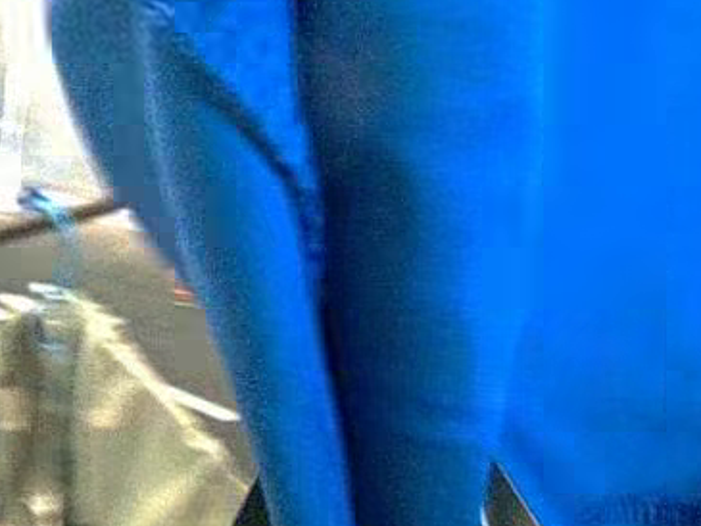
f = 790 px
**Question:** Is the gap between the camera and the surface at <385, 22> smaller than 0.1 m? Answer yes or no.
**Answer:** Yes

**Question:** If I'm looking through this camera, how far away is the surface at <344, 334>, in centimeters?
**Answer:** Around 6.7 cm

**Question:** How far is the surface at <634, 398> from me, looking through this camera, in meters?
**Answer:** Around 0.136 m

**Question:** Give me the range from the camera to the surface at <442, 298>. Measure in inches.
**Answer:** Around 2.6 in

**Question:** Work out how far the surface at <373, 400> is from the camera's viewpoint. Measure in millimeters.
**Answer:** Around 66 mm

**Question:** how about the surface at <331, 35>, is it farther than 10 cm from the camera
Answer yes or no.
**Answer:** No

